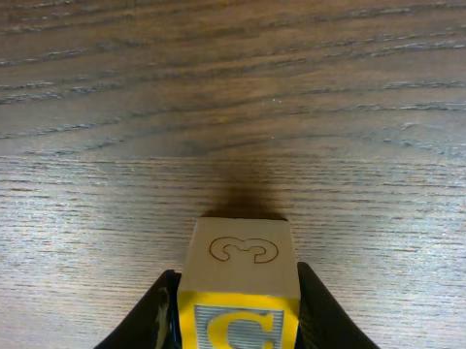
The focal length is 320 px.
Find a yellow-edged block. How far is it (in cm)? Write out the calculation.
Pixel: (240, 280)
Edges: (180, 283), (298, 283)
Span in pixels = 298 − 180 = 118 px
Physical span ≈ 2.9 cm
Distance = focal length × physical span / span in pixels = 320 × 2.9 / 118 = 7.9 cm
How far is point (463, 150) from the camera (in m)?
0.08
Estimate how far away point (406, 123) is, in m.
0.08
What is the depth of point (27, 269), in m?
0.12
